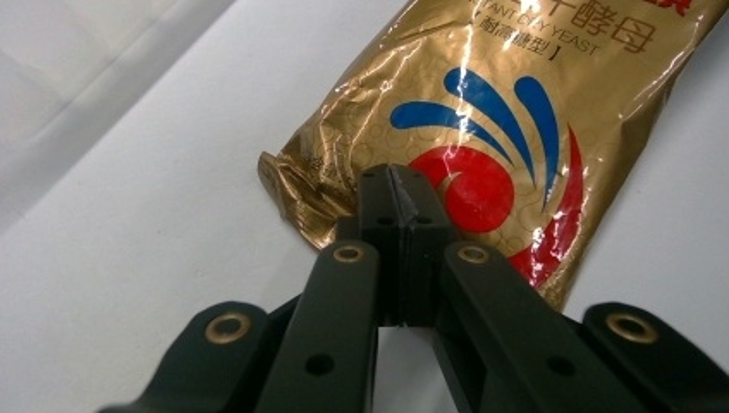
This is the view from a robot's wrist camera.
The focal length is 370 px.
Pixel 483,112 is how far from the camera?
A. 17 centimeters
B. 10 centimeters
-> B
Which of pixel 28,191 or pixel 324,226 is the shorter distance from the camera?
A. pixel 324,226
B. pixel 28,191
-> A
Can you estimate how far pixel 236,271 is from pixel 324,226?
A. 3 centimeters
B. 1 centimeter
C. 7 centimeters
D. 2 centimeters
-> A
How far off is pixel 21,305 from whoever took this picture?
A. 6 centimeters
B. 11 centimeters
-> B
How far from pixel 463,272 is pixel 21,305?
A. 26 centimeters
B. 13 centimeters
C. 7 centimeters
-> B
